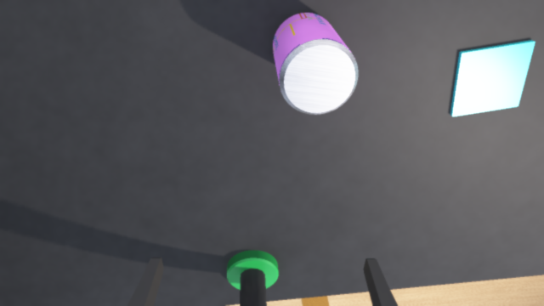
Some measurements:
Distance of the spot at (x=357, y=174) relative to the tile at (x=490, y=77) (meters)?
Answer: It's about 0.213m.
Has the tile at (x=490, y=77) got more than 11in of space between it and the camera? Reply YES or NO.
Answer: YES
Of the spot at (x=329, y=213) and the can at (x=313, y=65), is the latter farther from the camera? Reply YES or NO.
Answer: NO
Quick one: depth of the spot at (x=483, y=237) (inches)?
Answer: About 24.8in.
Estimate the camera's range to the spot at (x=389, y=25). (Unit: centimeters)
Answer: Close to 41.6cm.
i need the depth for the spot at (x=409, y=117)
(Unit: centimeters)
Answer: 48.5cm.
